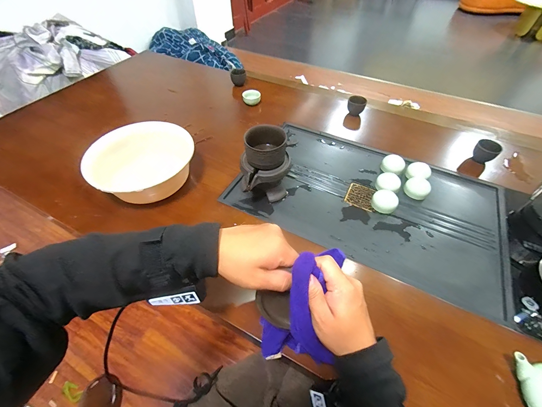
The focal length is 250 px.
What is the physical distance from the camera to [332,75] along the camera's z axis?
2.316 m

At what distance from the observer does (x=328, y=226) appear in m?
0.553

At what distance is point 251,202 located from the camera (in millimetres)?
593

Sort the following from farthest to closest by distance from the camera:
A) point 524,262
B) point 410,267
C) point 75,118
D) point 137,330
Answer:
point 137,330
point 75,118
point 524,262
point 410,267

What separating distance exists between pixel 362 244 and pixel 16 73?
1550mm

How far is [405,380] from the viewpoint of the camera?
0.396m

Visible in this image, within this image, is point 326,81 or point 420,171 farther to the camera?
point 326,81

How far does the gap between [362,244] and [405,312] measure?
5.68 inches

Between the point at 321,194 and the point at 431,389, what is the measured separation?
1.317 ft

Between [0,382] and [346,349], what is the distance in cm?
32.4

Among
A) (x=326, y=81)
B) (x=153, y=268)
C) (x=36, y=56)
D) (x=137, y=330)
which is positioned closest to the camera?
(x=153, y=268)

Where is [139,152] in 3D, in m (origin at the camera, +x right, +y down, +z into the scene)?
(-0.305, -0.118, 0.582)

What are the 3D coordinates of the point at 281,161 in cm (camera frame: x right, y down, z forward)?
(2.3, -9.2, 54.9)

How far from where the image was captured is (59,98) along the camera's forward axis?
2.750ft

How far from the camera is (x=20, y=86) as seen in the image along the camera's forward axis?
1.109 meters

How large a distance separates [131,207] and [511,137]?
1500mm

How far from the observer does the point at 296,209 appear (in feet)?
1.903

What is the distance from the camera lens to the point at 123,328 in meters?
0.996

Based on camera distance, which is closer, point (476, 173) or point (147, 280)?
point (147, 280)

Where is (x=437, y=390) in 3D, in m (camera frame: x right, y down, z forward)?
(0.254, 0.285, 0.384)

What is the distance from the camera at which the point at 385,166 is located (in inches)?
25.95

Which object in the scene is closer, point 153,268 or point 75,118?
point 153,268

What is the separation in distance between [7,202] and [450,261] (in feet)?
7.125
